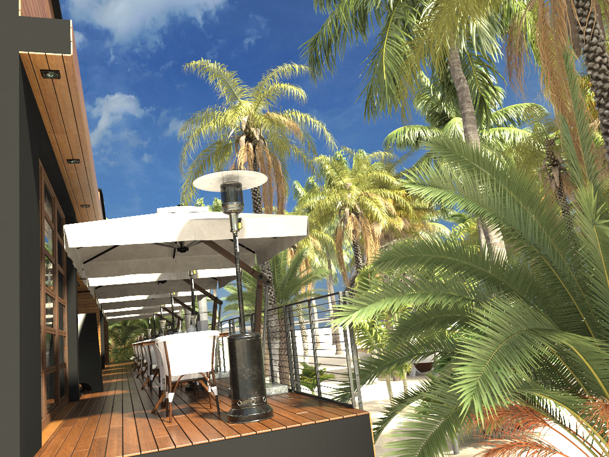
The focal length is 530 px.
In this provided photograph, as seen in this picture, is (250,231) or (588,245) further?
(250,231)

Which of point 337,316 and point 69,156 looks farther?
point 337,316

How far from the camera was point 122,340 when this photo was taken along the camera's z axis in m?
31.5

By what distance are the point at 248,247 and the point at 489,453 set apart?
167 inches

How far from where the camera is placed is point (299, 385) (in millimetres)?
6054

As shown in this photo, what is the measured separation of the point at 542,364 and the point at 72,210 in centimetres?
685

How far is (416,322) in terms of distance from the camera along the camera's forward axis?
6388mm

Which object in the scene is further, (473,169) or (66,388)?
(66,388)

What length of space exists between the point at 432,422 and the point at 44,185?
513 cm

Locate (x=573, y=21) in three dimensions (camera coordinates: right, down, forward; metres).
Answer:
(3.98, -2.91, 7.81)

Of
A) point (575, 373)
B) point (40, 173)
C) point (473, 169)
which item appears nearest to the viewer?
point (575, 373)

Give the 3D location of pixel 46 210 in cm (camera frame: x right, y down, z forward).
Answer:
(-313, -9, 641)

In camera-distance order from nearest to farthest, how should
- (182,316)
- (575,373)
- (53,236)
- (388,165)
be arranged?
(575,373), (53,236), (388,165), (182,316)

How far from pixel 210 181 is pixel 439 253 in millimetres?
2573

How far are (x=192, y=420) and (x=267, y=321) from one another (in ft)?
7.59

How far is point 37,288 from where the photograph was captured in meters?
4.45

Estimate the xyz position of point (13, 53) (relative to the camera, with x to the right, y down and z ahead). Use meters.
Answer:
(-2.19, -1.24, 3.97)

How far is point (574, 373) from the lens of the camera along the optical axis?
201 inches

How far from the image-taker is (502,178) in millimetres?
5300

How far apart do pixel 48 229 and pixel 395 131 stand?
978 inches

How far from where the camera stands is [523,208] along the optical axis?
5205mm

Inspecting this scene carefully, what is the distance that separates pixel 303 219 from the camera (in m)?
5.61

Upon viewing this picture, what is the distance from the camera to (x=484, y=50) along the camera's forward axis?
11.6 meters
